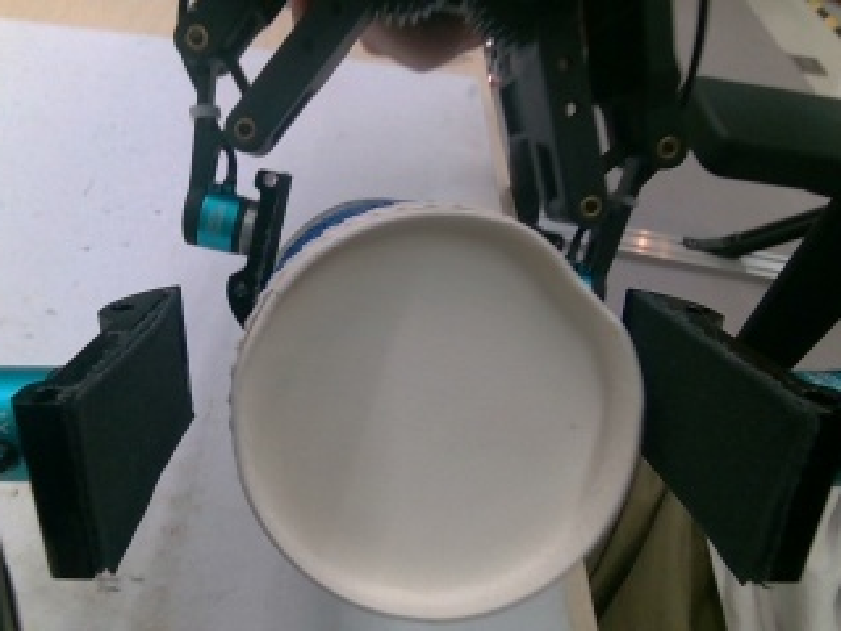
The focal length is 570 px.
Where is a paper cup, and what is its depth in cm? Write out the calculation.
Location: (440, 400)
Endpoints: (232, 388), (636, 438)
Size in pixels = sqrt((636 - 232)^2 + (438 - 388)^2) = 407 px
Physical size: about 6.5 cm
Depth = focal length * physical size / size in pixels = 570 * 6.5 / 407 = 9.1 cm
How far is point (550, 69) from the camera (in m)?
0.130
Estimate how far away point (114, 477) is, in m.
0.077
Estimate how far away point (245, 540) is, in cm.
20.9
